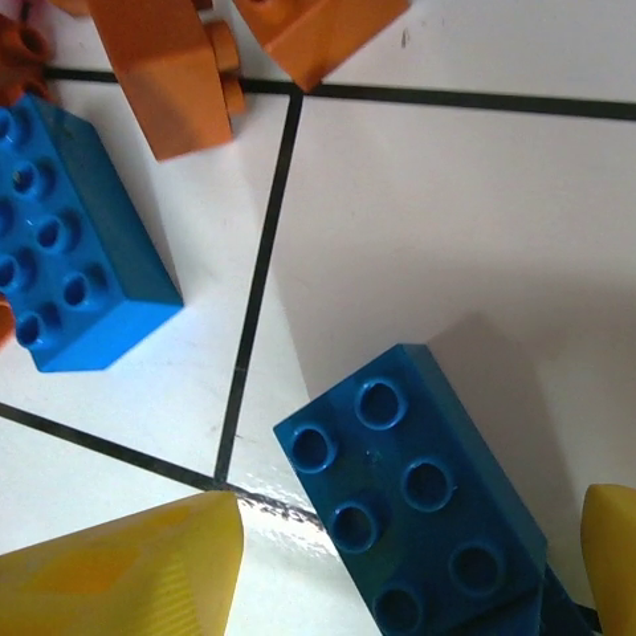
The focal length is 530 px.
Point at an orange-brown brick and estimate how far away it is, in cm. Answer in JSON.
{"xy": [175, 62], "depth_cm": 10.4}
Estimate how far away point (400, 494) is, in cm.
9.4
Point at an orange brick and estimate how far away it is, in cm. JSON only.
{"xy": [9, 52], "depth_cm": 14.1}
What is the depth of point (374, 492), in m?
0.096
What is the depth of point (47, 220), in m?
0.121
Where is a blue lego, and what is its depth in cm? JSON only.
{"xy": [440, 543], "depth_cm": 9.1}
